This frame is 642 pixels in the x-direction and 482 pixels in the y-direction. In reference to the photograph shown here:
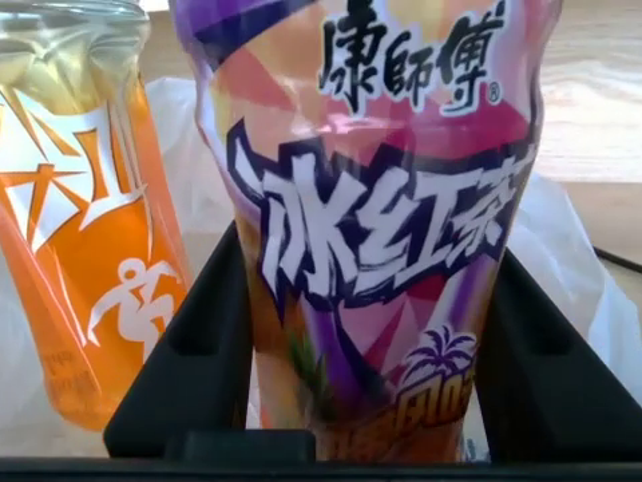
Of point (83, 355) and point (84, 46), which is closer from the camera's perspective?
point (84, 46)

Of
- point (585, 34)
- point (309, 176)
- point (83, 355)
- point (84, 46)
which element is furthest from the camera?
point (585, 34)

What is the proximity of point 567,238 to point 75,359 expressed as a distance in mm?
209

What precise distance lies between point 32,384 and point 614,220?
383 millimetres

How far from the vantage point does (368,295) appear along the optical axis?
7.3cm

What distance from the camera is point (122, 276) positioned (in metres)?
0.148

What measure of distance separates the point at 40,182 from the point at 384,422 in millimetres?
115

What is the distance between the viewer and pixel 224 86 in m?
0.063

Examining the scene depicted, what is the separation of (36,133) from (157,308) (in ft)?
0.226

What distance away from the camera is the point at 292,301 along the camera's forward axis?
0.258 feet

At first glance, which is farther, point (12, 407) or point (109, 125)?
point (12, 407)

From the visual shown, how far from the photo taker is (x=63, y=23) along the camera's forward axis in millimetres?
114

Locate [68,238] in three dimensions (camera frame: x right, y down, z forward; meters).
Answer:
(-0.078, -0.001, 0.137)

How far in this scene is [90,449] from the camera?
0.174m

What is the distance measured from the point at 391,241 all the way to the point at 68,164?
10.6cm

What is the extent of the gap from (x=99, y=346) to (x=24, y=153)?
0.224 ft

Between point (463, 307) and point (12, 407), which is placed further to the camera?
point (12, 407)

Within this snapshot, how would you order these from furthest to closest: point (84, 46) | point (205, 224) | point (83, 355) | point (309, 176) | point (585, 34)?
1. point (585, 34)
2. point (205, 224)
3. point (83, 355)
4. point (84, 46)
5. point (309, 176)

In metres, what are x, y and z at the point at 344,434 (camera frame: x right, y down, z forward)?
(0.005, 0.040, 0.091)

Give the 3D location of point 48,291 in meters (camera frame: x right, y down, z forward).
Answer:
(-0.088, 0.016, 0.143)

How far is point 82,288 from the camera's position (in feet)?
0.471

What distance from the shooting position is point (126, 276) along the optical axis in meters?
0.149

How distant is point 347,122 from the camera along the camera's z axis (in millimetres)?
58
